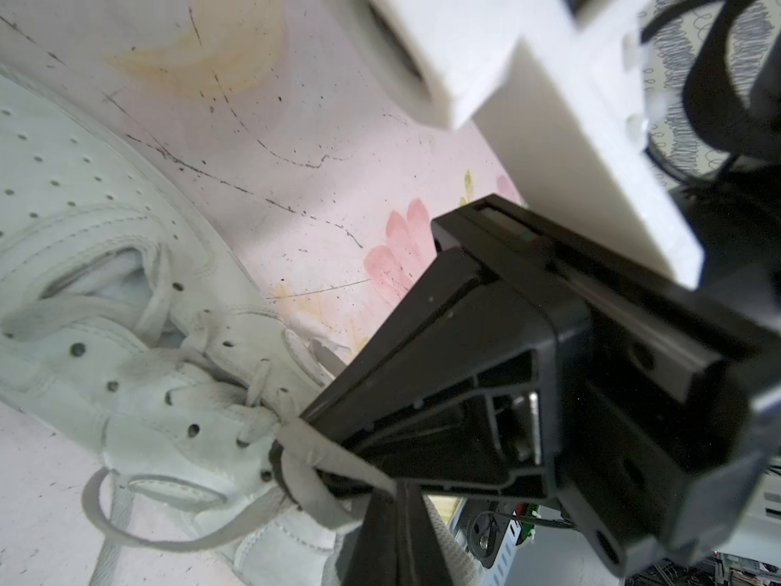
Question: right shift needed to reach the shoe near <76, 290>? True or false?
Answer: False.

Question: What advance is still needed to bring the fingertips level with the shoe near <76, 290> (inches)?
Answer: 1.2 inches.

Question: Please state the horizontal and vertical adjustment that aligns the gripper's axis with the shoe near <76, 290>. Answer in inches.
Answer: 3.7 inches to the left / 1.8 inches up.

